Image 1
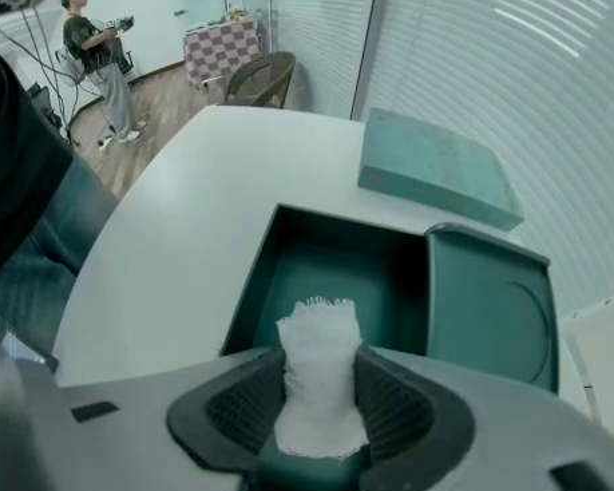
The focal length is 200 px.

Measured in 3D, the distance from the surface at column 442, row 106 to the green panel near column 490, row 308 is 48.9 centimetres.
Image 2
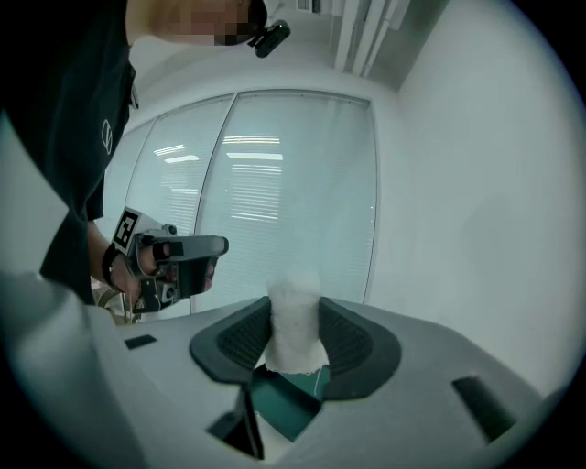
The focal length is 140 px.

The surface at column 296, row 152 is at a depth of 77.9 centimetres.
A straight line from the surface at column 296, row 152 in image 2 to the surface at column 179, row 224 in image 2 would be 91.5 centimetres long.
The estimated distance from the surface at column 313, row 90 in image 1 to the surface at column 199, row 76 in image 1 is 168.6 centimetres.
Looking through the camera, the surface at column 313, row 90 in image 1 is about 91.9 centimetres away.
